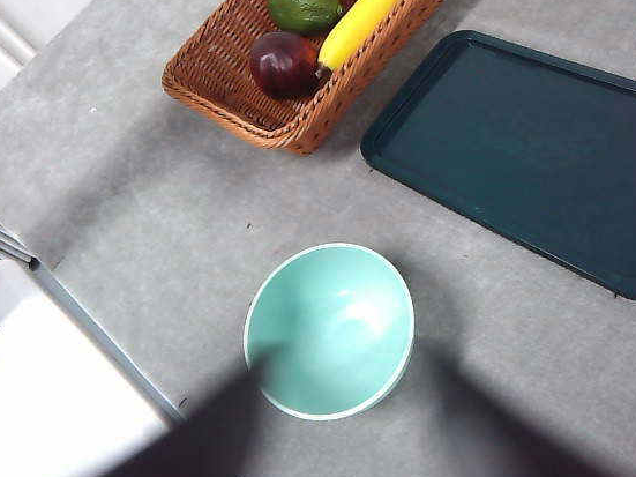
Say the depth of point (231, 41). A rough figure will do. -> 547 mm.
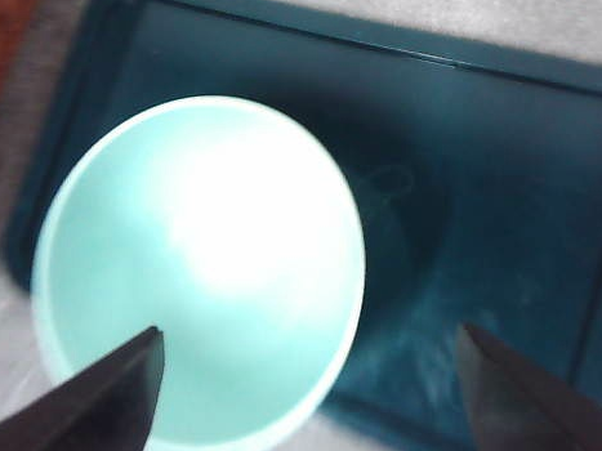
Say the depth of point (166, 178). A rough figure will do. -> 239 mm.
